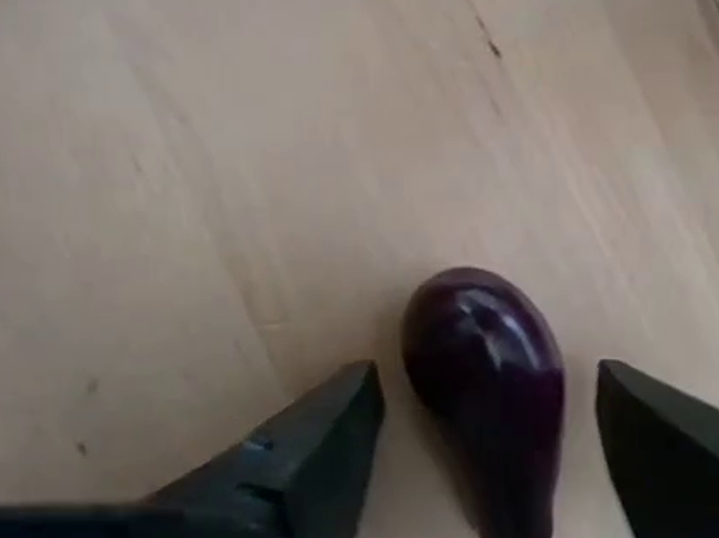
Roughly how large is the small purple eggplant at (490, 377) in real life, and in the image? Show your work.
Actual size: about 4.9 cm
Opposite edges: (442, 271), (553, 515)
Size in pixels = sqrt((553 - 442)^2 + (515 - 271)^2) = 268 px
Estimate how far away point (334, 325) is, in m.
0.105
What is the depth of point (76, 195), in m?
0.098
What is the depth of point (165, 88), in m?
0.100
